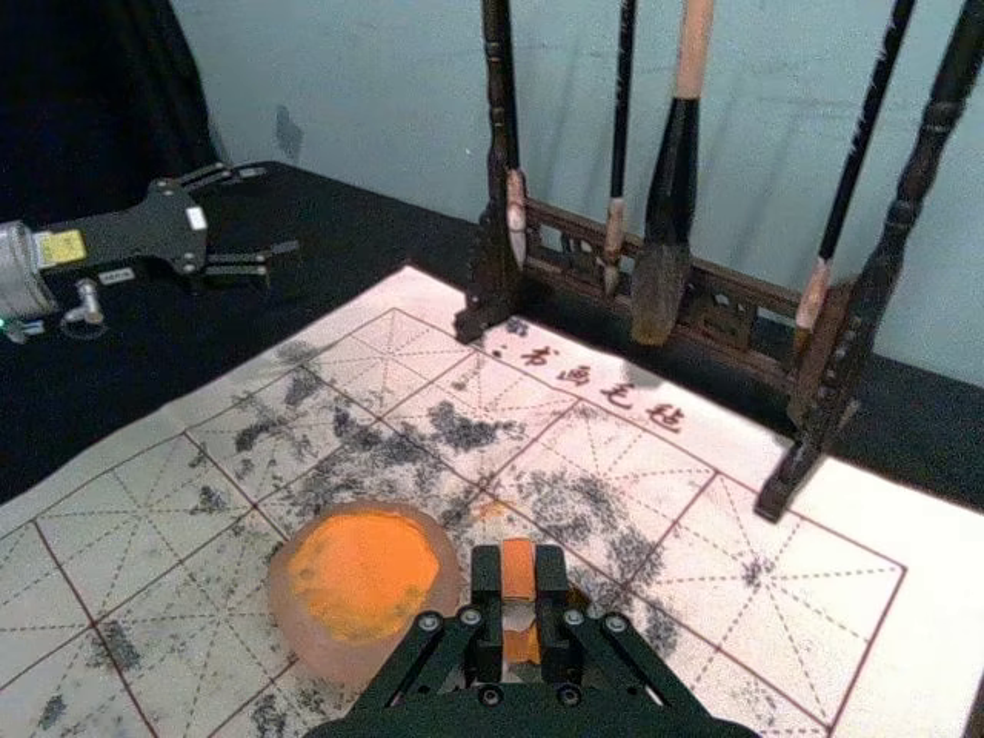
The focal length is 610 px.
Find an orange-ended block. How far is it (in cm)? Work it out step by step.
Location: (517, 549)
Edge pixels: (518, 538), (518, 598)
Size in pixels = 598 − 538 = 60 px
Real size ≈ 1.5 cm
Depth = focal length × real size / size in pixels = 610 × 1.5 / 60 = 15.2 cm
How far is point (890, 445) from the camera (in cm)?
35.8
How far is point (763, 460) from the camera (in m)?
0.36
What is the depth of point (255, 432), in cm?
42.1
